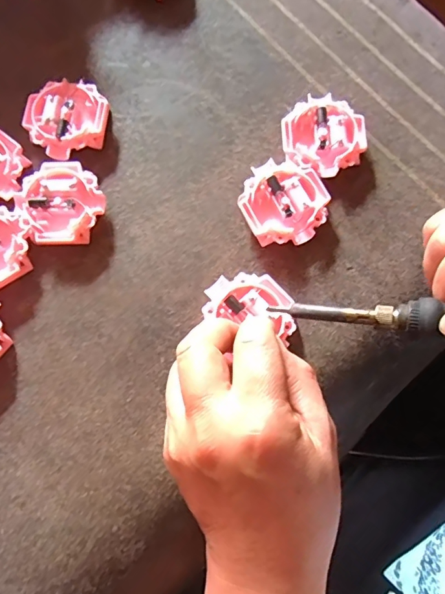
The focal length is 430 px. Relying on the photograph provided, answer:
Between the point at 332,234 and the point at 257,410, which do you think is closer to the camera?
the point at 257,410

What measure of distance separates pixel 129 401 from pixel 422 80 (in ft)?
0.949

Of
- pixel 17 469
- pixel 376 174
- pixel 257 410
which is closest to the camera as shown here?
pixel 257 410

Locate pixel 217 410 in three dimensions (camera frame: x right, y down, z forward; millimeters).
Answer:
(-2, 50, 191)

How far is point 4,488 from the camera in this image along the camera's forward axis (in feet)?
0.802

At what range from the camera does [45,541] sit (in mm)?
237

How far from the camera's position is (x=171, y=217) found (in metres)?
0.278

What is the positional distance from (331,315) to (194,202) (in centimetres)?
11.7

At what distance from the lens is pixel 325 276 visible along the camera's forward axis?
269mm

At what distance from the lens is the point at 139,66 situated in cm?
30.6

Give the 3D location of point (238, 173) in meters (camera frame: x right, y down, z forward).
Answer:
(0.010, -0.081, 0.286)

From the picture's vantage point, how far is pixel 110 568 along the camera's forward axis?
0.781 feet

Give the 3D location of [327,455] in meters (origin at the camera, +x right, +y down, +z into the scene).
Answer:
(0.049, 0.074, 0.201)

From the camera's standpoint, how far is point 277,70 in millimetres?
304

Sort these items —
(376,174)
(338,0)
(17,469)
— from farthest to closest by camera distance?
(338,0)
(376,174)
(17,469)

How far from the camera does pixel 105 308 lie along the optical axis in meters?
0.266

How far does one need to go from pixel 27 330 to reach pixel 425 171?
272 millimetres

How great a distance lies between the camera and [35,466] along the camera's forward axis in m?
0.246

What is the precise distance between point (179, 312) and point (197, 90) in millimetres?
156

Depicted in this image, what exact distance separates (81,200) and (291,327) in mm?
150

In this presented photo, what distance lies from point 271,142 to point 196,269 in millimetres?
102

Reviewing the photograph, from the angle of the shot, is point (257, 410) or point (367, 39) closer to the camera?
point (257, 410)

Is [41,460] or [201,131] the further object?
[201,131]
